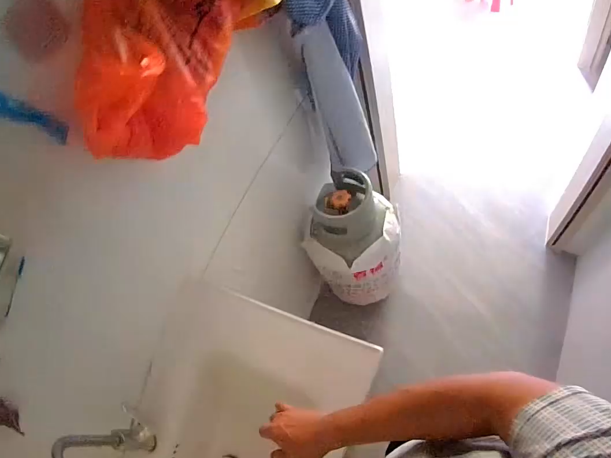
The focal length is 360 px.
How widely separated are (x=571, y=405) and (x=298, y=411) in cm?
36.5

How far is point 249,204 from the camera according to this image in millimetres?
943

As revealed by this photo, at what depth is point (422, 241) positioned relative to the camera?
1.669 metres

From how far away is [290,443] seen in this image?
433mm

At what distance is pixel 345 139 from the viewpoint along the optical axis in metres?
1.094

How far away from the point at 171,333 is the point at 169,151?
42.2 cm

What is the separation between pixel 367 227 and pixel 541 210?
118.3 centimetres

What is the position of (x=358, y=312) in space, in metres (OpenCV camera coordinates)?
(0.238, 0.376, 1.566)

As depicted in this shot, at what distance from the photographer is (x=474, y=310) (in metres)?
1.390

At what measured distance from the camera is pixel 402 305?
157.6 cm

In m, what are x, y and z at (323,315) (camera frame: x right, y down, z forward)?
(0.077, 0.377, 1.521)

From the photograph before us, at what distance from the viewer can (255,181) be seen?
0.954 m

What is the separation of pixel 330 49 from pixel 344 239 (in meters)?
0.547

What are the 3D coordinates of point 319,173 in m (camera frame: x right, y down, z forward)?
(0.043, -0.187, 1.183)

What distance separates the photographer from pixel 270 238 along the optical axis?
1.010 m

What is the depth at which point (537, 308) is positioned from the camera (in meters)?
1.303
